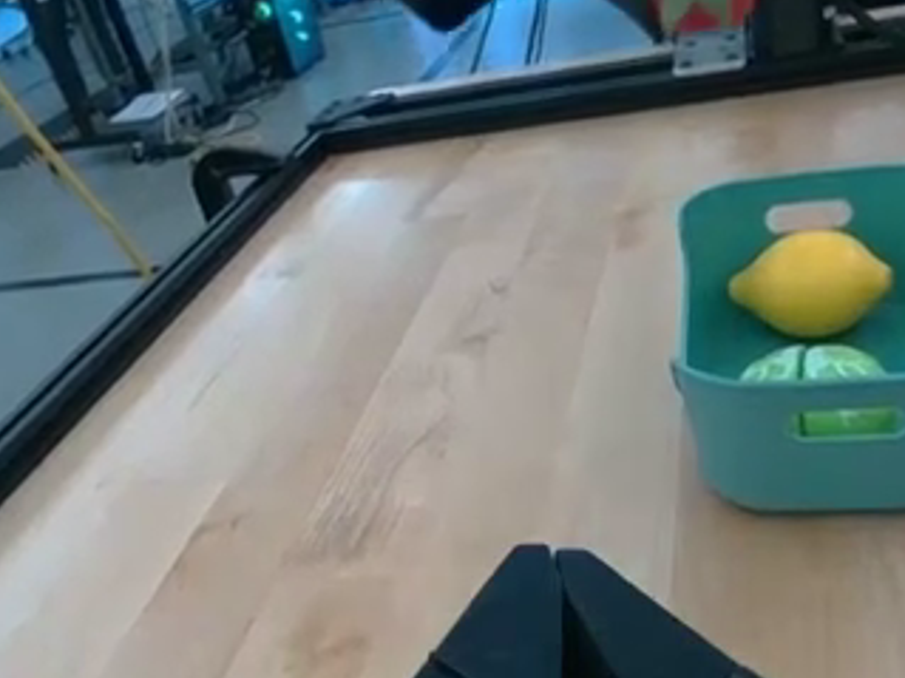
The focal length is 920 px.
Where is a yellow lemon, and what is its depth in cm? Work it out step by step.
Pixel: (815, 282)
Edge pixels: (768, 322), (857, 243)
Apparent span = sqrt((857 - 768)^2 + (322 - 243)^2) = 119 px
Physical span: about 4.4 cm
Depth = focal length * physical span / apparent span = 920 * 4.4 / 119 = 34.0 cm
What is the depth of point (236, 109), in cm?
378.7
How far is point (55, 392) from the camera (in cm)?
46.0
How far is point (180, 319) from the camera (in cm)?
53.6
